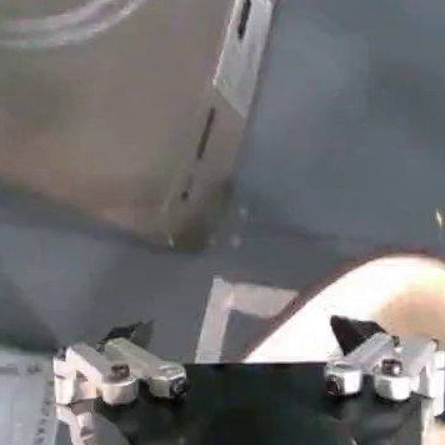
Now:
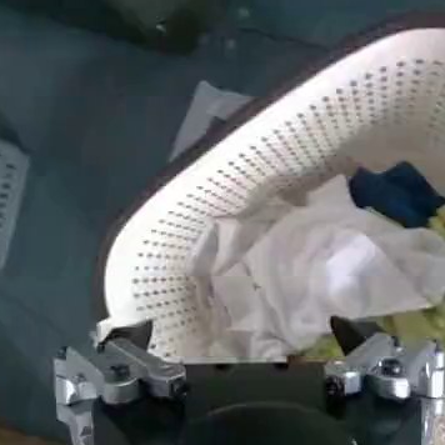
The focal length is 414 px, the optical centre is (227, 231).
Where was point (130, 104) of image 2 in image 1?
[154, 303]
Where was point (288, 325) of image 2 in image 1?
out of view
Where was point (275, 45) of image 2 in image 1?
[275, 238]
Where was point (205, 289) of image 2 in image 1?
out of view
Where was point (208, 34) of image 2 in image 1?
[215, 234]
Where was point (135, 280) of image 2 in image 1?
out of view
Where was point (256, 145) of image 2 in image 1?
hidden
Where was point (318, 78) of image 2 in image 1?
[305, 308]
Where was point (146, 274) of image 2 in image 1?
out of view
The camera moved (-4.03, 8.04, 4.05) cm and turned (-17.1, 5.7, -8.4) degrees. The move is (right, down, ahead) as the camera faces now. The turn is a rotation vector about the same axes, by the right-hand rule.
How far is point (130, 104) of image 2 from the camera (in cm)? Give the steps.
Same point in image 1: (154, 303)
Lens distortion: small
Without the rotation = (154, 303) rotated by (17.1, -5.7, 8.4) degrees = (110, 164)
Disparity in y = 164 - 104 = 60 px
Pixels from centre = 164 - 231 = -67 px
Depth = (focal length * move down - pixels from centre * move ahead) / disparity = (414 * 8.04 - (-67) * 4.05) / 60 = (3328.56 - (-271.35)) / 60 = 3599.91 / 60 = 60.0 cm
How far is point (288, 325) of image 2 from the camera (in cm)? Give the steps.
Same point in image 1: out of view, so can't triangulate
Depth ≈ 39.0 cm
